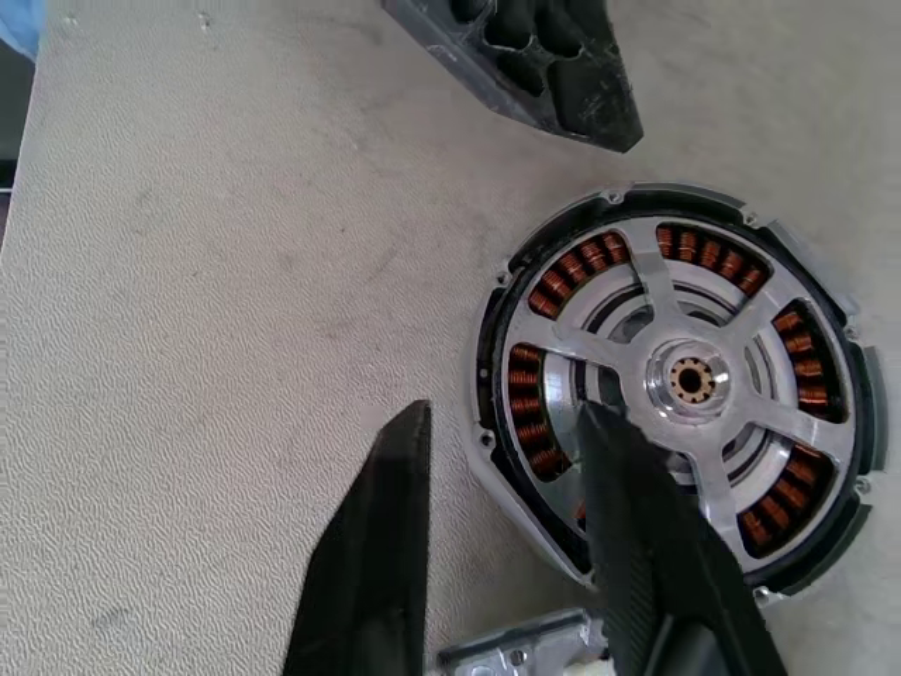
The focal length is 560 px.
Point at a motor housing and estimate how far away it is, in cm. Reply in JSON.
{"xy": [496, 340], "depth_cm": 12.1}
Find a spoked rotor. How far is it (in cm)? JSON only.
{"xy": [690, 378], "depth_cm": 11.4}
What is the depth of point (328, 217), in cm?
14.6
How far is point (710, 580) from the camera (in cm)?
6.3
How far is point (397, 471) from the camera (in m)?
0.077
